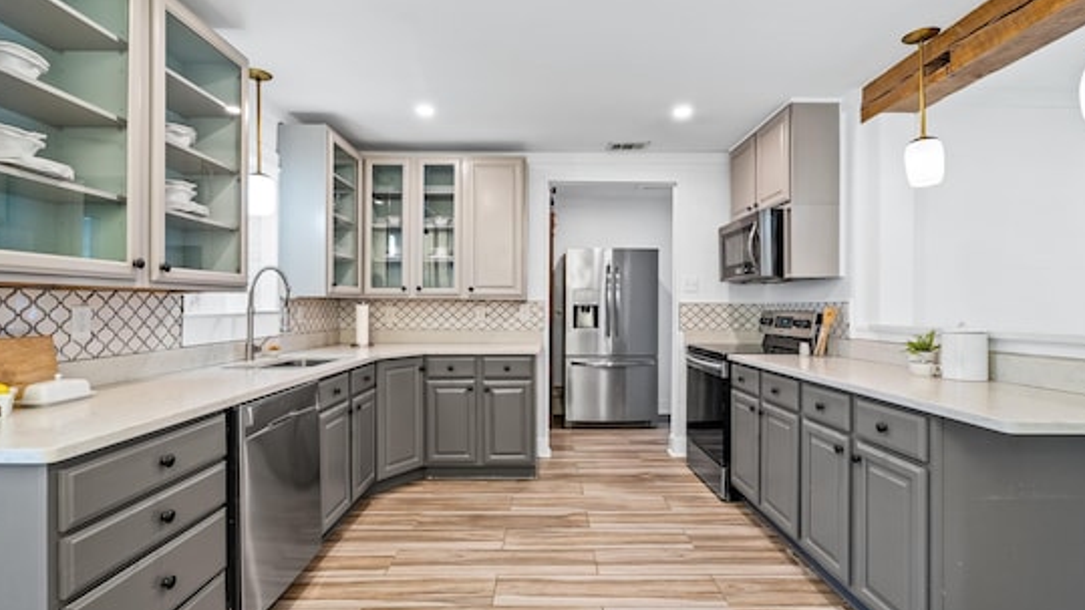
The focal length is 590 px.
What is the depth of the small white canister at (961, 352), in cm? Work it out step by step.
Opposite edges: (964, 329), (964, 381)
Physical size ≈ 20.9 cm
Size in the image = 381 - 329 = 52 px
Depth = focal length · physical size / size in the image = 590 · 20.9 / 52 = 237.1 cm
